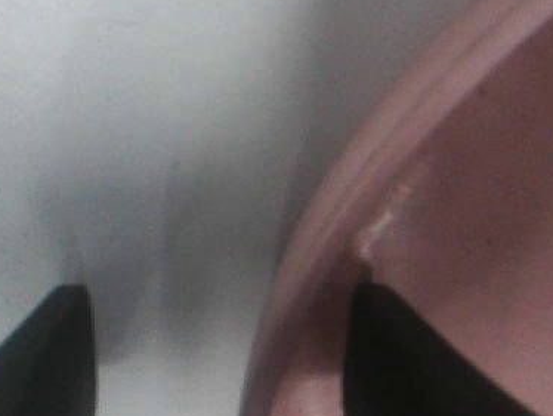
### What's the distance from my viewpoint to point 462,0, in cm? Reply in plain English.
The range from the camera to point 462,0 is 11.2 centimetres.

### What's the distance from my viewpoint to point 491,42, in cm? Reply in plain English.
The range from the camera to point 491,42 is 11.5 centimetres.

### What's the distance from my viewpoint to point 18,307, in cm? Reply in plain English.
The range from the camera to point 18,307 is 12.1 centimetres.

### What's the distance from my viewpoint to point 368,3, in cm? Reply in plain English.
The range from the camera to point 368,3 is 11.0 centimetres.

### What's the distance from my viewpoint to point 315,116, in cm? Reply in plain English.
The range from the camera to point 315,116 is 11.6 centimetres.

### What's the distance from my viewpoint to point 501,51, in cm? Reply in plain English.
The range from the camera to point 501,51 is 11.5 centimetres.

